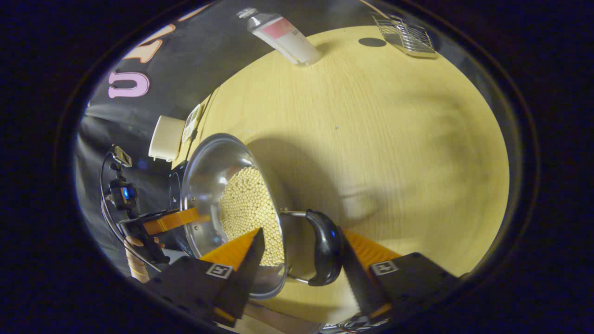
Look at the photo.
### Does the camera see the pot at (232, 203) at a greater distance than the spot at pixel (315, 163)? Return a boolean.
true

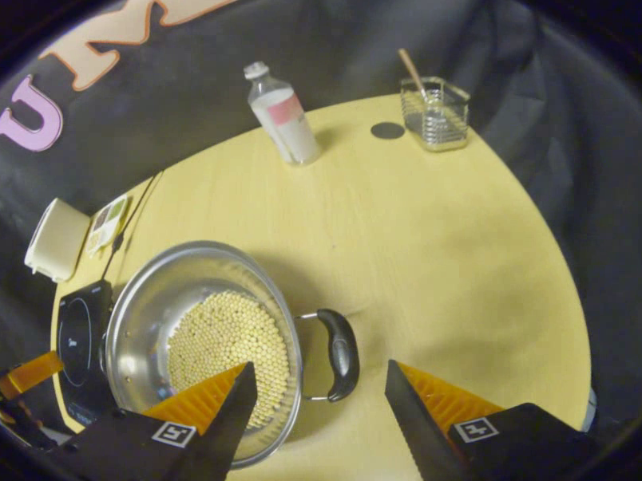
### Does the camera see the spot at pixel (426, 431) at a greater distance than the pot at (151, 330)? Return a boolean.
false

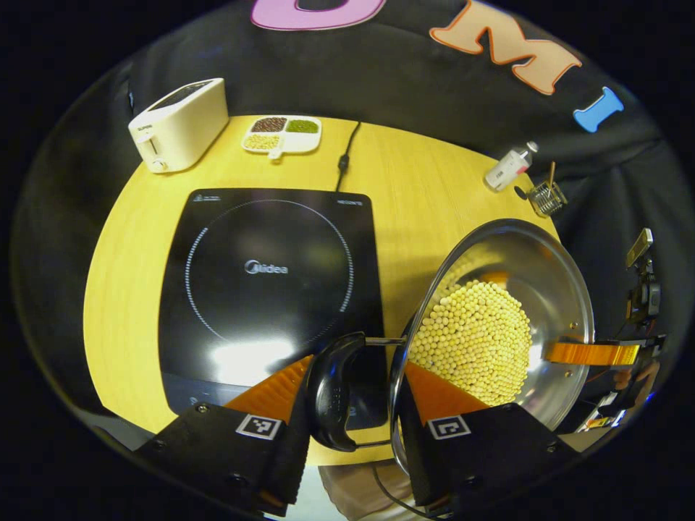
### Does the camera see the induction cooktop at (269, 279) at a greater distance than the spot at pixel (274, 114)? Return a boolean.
false

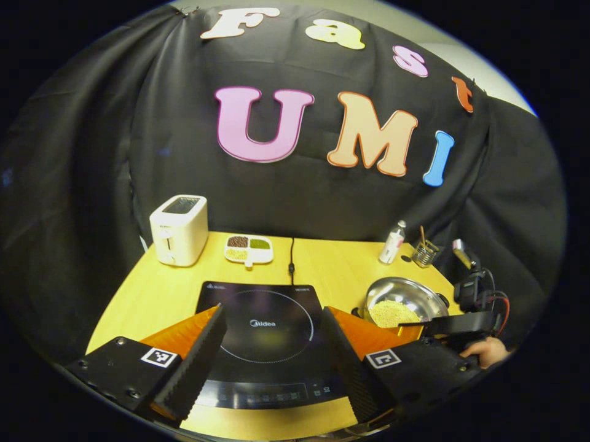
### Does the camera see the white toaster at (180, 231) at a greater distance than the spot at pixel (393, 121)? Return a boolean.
false

